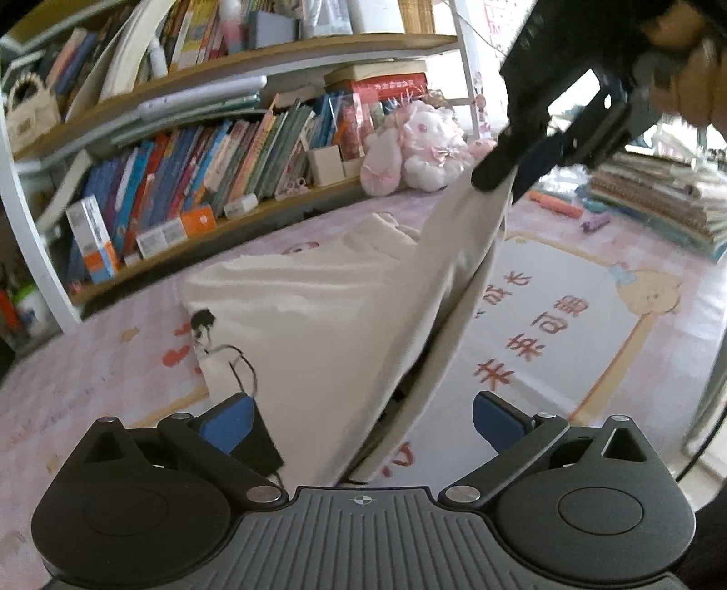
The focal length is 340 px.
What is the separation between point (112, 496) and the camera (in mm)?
47

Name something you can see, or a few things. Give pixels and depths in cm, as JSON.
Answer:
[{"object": "cream-white garment", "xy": [318, 313], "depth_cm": 28.8}, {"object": "pink checked table mat", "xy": [91, 386], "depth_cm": 27.8}, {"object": "bookshelf", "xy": [218, 150], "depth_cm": 52.9}]

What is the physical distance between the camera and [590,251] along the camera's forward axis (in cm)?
32.1

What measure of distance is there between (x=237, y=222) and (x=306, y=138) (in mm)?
222

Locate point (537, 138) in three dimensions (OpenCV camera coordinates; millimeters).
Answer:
(89, -89, 141)

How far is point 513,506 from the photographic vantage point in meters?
0.052

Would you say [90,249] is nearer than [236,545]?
No

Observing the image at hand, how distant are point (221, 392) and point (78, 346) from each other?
1.111 ft

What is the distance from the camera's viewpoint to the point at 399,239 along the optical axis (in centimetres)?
35.8

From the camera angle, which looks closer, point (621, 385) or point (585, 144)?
point (585, 144)

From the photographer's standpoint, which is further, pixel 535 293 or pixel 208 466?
pixel 535 293

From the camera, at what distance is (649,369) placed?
174 mm

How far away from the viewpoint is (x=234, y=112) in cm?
47.3

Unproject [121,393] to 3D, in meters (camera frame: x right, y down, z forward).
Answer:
(-0.235, 0.079, 0.260)

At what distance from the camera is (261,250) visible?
0.495 meters

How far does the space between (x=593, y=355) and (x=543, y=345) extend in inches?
1.57

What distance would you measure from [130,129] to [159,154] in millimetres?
80

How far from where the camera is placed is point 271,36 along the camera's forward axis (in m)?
0.411
